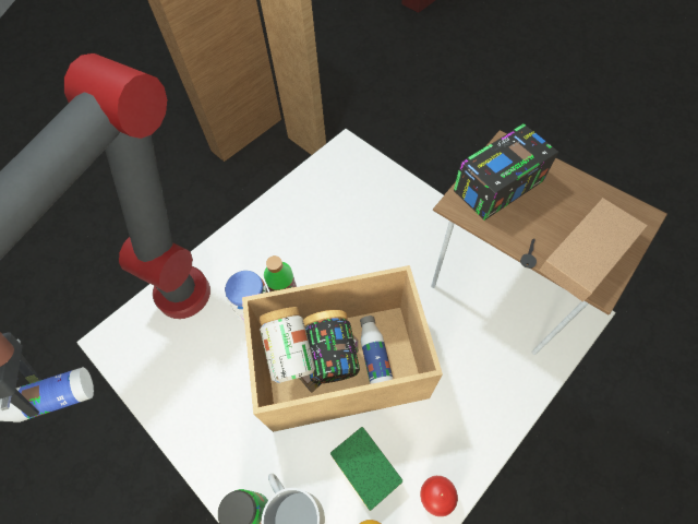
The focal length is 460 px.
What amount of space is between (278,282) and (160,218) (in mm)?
237

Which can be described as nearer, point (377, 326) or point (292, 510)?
point (292, 510)

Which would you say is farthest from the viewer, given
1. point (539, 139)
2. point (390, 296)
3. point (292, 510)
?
point (390, 296)

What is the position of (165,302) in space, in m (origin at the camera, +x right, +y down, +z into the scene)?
(-0.378, 0.084, 0.951)

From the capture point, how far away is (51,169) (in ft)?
1.914

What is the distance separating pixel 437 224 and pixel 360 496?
0.590m

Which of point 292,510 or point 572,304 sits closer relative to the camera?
point 292,510

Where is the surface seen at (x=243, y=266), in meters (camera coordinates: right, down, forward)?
(-0.234, 0.011, 1.027)

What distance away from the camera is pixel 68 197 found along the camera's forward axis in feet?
7.415

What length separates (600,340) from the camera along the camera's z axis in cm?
183.0

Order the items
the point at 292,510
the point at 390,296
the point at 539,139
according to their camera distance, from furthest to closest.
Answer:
1. the point at 390,296
2. the point at 292,510
3. the point at 539,139

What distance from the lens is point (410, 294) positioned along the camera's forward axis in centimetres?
82.3

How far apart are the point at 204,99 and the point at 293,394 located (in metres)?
1.564

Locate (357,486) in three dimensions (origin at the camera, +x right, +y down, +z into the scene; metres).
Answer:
(0.014, 0.374, 0.772)

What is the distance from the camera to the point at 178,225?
2159mm

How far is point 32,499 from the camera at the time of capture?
1618 millimetres

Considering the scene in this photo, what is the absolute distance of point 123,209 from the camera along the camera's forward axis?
2.450ft

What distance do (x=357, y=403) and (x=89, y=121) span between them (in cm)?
57.8

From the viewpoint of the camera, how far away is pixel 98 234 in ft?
7.051

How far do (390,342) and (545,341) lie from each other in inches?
11.35

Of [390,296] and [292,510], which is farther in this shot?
[390,296]

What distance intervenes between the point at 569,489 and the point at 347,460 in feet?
3.862

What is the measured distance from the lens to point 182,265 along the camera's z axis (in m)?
0.863
